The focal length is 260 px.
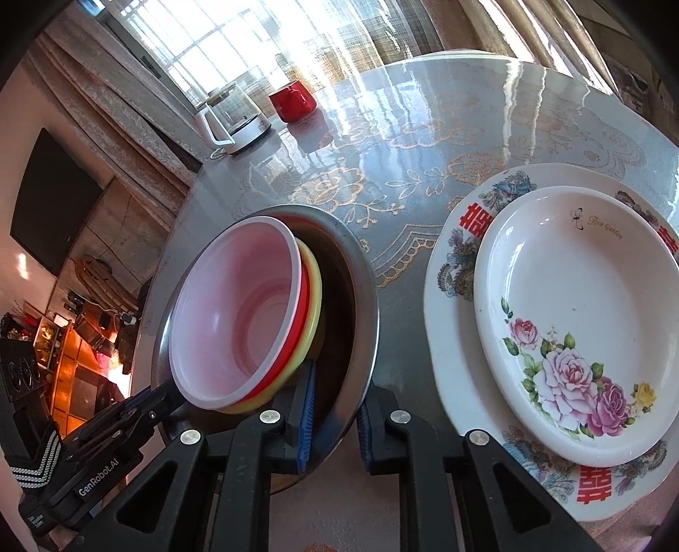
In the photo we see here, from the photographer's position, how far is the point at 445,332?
10.2cm

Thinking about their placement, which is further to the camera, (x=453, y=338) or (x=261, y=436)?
(x=453, y=338)

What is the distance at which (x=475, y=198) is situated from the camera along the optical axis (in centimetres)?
12.8

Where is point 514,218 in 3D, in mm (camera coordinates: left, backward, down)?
(-98, -113, -42)

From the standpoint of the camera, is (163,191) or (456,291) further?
(163,191)

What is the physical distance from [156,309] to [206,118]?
0.42 metres

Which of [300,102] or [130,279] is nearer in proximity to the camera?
[300,102]

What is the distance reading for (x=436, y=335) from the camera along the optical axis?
0.334 ft

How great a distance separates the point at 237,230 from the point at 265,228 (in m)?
0.02

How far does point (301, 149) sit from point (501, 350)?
40.0 centimetres

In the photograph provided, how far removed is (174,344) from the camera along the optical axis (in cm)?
14.6

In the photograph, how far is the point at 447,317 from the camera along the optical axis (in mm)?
106

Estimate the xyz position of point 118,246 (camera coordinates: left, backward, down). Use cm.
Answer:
(131.2, -116.6, -30.2)

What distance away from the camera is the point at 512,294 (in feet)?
0.36

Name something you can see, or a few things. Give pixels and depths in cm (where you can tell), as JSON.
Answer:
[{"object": "small plate", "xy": [573, 323]}, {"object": "larger plate", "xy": [450, 271], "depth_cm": 11.6}, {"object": "metal basin", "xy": [360, 297], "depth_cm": 10.9}]

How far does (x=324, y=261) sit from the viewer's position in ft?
0.47

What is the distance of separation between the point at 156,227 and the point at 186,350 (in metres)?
1.42

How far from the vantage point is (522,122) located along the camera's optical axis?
198 millimetres
